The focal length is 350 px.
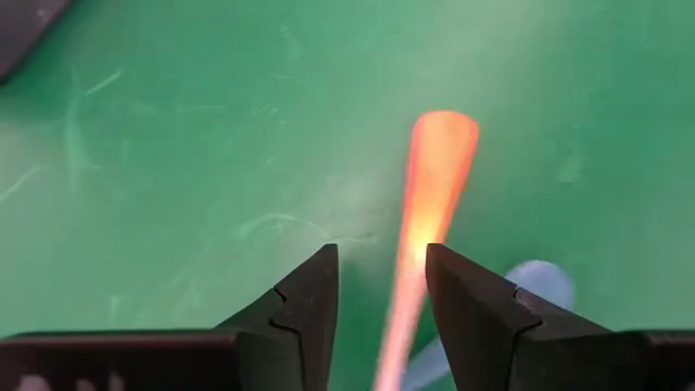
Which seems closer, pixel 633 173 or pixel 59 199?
pixel 633 173

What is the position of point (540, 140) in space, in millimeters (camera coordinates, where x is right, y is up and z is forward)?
(70, 22, 130)

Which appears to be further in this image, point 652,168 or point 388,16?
point 388,16

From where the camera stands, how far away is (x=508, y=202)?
0.13m

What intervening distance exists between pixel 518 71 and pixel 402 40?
4.8 cm

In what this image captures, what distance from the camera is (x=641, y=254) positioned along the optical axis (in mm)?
117

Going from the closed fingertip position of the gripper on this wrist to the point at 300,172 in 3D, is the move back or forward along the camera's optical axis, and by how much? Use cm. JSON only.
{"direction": "forward", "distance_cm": 2.7}

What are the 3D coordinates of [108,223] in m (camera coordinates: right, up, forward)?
(-0.097, -0.010, 0.140)

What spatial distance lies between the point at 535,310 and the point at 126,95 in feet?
0.57

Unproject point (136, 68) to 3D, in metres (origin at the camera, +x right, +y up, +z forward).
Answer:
(-0.096, 0.058, 0.156)

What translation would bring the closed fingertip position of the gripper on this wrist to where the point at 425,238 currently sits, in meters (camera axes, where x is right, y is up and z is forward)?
(0.016, 0.005, 0.013)

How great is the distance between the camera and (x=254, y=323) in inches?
2.38

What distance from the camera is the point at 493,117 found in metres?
0.13

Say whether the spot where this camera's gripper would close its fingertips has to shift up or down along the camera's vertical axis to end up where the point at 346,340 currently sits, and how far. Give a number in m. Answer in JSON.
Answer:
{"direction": "down", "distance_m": 0.029}

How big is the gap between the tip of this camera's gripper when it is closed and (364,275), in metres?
0.02

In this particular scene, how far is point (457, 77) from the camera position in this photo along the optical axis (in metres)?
0.14

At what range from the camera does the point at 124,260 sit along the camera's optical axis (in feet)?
0.44

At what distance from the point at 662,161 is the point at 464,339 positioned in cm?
10.6

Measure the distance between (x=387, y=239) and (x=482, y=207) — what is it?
3.6 centimetres

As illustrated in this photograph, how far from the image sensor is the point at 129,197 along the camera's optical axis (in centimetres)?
14.1

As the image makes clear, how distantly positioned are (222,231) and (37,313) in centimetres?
7.8

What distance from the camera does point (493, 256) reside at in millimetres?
122

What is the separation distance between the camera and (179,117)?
14.8 centimetres

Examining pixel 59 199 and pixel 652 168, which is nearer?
pixel 652 168

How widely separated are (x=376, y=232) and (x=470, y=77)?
73 mm
